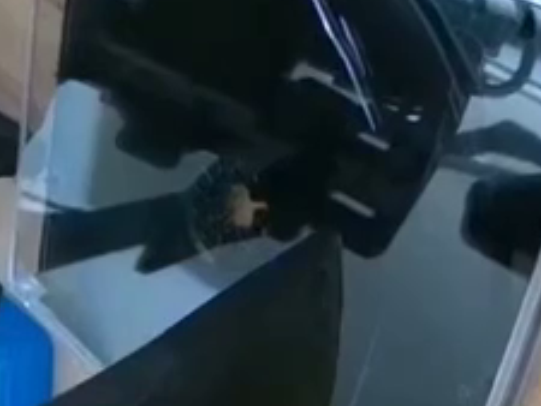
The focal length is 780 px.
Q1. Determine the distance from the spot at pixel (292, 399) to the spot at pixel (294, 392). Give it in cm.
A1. About 0.1 centimeters.

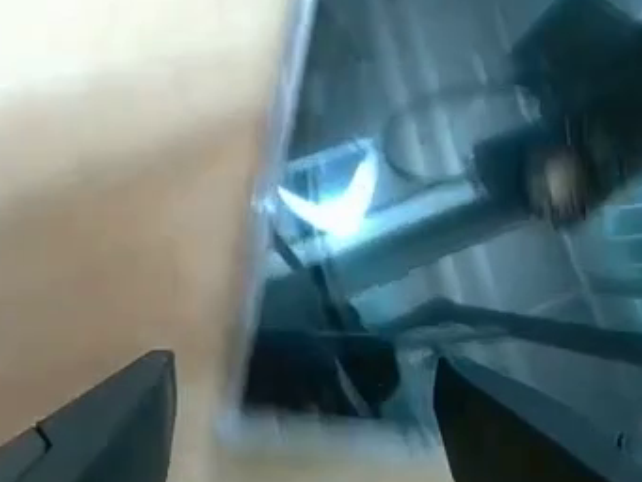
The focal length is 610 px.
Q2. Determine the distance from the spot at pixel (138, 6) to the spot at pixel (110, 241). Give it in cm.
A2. About 4.7 centimeters.

